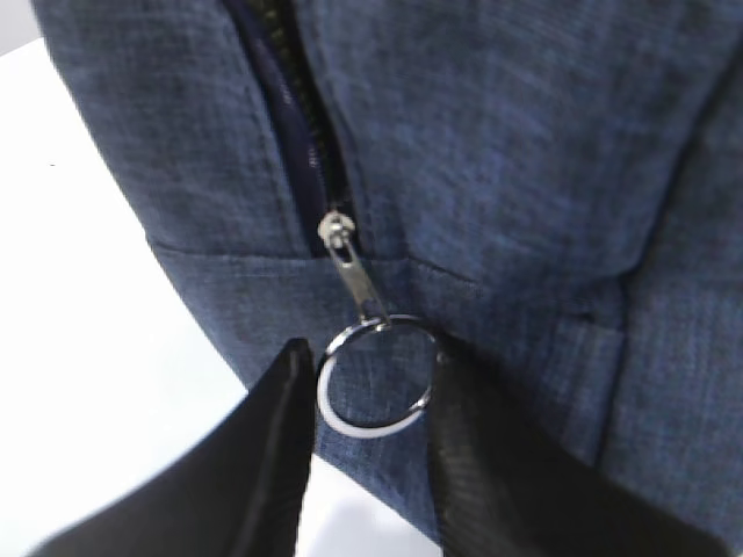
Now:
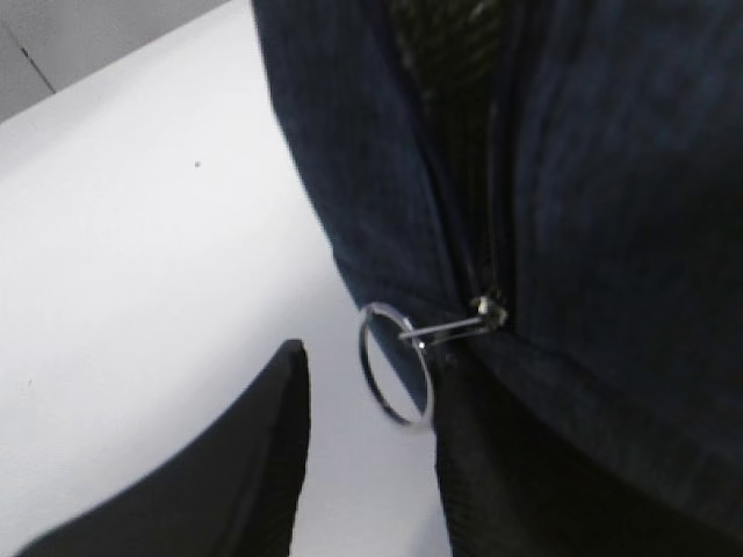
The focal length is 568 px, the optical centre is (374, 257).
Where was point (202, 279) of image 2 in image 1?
[60, 286]
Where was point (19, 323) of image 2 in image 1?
out of view
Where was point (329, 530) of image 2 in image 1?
hidden
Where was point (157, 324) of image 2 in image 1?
[8, 336]
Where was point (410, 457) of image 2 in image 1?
hidden
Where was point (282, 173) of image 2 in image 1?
hidden
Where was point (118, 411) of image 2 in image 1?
out of view
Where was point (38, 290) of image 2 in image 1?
out of view
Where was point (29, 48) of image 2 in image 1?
out of view
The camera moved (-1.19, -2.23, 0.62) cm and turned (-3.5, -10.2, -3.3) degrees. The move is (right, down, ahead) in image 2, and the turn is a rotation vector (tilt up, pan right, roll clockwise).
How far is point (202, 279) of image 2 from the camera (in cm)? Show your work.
In image 1: (60, 286)
Lens distortion: small
Corrected for the turn = (60, 286) rotated by (3.5, 10.2, 3.3) degrees = (181, 236)
Parallax in y = 236 - 279 = -43 px
Pixels from centre = 236 - 257 = -21 px
Depth = (focal length * move down - pixels from centre * move ahead) / parallax = (568 * (-2.23) - (-21) * 0.62) / (-43) = (-1266.64 - (-13.02)) / (-43) = -1253.62 / (-43) = 29.2 cm
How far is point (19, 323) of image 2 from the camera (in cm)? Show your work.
In image 1: out of view, so can't triangulate
Depth by eye ≈ 32.3 cm
